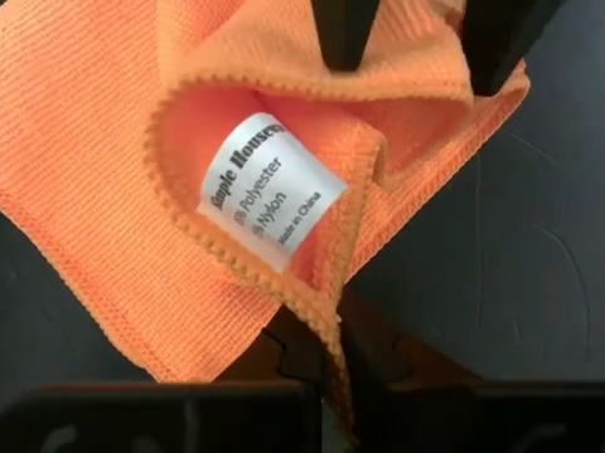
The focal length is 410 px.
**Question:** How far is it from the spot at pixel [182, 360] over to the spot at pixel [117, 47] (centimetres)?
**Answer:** approx. 9.4 centimetres

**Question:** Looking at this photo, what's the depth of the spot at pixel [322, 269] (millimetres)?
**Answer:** approx. 91 millimetres

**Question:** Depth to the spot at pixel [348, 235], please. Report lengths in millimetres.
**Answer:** approx. 92 millimetres

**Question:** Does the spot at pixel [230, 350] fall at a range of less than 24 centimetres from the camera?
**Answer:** yes

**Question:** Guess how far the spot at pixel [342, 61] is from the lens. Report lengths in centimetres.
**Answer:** approx. 8.2 centimetres

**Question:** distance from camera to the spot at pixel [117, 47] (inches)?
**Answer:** approx. 4.7 inches

